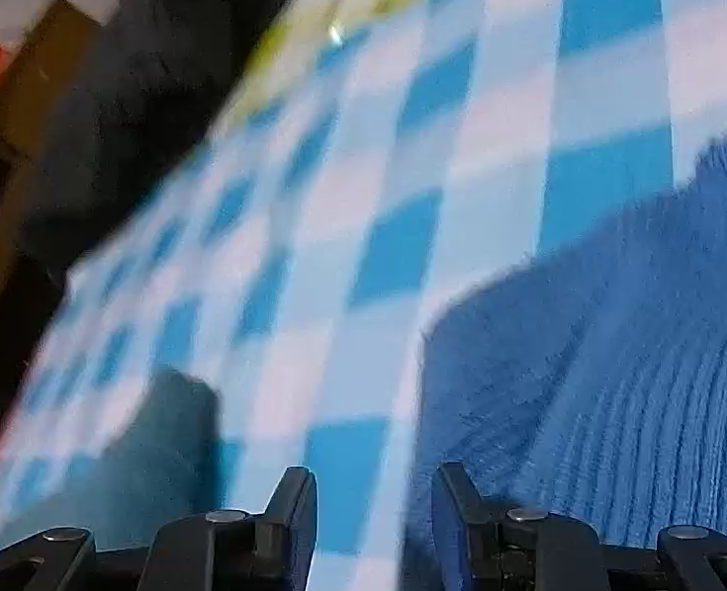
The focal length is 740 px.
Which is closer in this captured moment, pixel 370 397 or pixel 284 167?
pixel 370 397

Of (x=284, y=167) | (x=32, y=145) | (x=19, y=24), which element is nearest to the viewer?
(x=284, y=167)

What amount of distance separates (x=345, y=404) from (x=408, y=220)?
0.306 feet

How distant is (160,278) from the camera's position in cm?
58.6

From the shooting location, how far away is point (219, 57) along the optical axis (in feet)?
2.220

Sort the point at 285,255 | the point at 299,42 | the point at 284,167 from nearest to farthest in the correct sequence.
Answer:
the point at 285,255
the point at 284,167
the point at 299,42

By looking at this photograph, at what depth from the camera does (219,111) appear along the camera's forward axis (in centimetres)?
69.1

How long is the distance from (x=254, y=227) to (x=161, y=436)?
0.581ft

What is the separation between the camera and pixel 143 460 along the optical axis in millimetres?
338

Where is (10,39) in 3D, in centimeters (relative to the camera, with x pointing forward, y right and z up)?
(173.6, -94.6, 68.9)

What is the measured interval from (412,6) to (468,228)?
0.236 metres

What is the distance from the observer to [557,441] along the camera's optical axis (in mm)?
168

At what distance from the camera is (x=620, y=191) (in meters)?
0.259

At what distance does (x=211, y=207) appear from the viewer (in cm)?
58.5

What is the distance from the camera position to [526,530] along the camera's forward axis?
0.309 feet

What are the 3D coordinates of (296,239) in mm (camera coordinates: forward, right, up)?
(421, -38, 32)

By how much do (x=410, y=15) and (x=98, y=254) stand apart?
0.501 m

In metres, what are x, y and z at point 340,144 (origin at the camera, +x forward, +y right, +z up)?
(0.443, -0.014, 0.091)

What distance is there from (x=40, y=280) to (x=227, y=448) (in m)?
0.913

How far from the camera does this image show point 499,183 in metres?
0.308

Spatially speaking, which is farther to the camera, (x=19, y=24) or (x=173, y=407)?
(x=19, y=24)

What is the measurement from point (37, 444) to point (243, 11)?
1.546 feet

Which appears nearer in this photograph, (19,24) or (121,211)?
(121,211)
